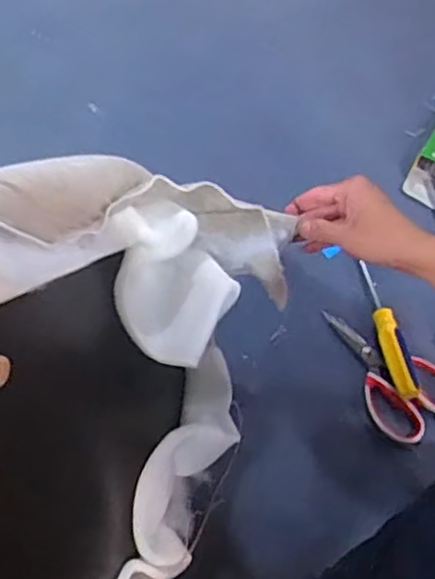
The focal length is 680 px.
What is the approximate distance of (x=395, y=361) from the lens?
798 millimetres

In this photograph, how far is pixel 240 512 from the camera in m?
0.748

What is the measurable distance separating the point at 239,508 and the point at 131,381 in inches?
7.44

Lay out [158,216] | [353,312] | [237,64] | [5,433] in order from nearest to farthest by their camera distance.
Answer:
[158,216]
[5,433]
[353,312]
[237,64]

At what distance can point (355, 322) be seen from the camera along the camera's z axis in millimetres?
852

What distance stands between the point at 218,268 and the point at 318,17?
0.647 m

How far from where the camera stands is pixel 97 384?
0.725 m

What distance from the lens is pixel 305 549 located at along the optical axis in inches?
28.28

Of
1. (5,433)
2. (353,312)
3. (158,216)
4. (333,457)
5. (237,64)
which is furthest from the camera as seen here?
(237,64)

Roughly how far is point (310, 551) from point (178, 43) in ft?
2.550

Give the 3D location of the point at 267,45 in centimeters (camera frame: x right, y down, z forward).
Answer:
(7.9, -38.2, 108.3)

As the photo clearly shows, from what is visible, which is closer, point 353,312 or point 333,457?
point 333,457

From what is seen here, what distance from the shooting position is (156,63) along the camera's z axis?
107.9cm

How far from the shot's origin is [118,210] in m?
0.532

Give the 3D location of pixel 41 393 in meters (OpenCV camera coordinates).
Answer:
(-0.184, 0.109, 0.704)

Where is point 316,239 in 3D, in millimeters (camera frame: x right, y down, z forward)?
(99, -50, 677)

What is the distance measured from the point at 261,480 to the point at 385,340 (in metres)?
0.222

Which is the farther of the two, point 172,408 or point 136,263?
point 172,408

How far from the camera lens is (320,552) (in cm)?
71.5

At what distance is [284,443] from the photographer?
0.785m

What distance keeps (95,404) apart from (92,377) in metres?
0.029

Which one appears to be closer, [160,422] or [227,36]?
[160,422]

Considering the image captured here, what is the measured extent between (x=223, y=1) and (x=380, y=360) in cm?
64.0
